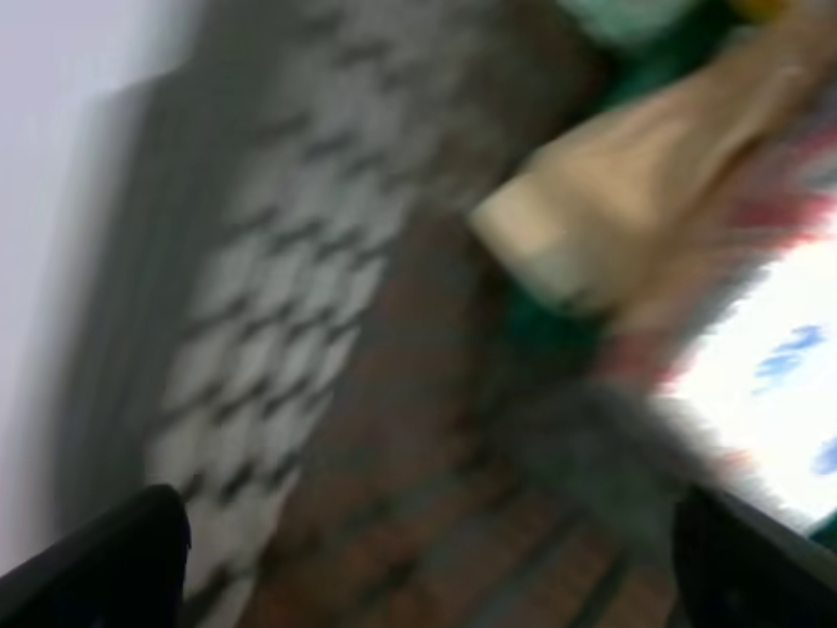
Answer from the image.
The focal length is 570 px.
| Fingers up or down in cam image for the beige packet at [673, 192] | up |
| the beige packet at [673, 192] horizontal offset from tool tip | right 0.096m |
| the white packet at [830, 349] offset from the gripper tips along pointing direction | 0.095m |
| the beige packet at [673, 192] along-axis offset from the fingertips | 0.166m |
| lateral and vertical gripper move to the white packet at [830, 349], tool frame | right 0.130m; down 0.021m |
